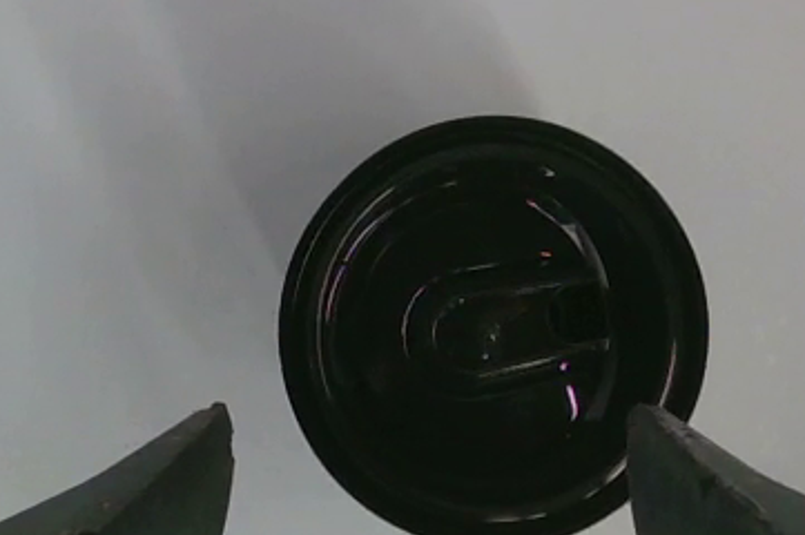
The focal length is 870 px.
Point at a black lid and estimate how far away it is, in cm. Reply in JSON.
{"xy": [496, 290], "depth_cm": 20.2}
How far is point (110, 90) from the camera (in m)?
0.26
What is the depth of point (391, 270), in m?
0.20
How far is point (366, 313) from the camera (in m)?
0.20
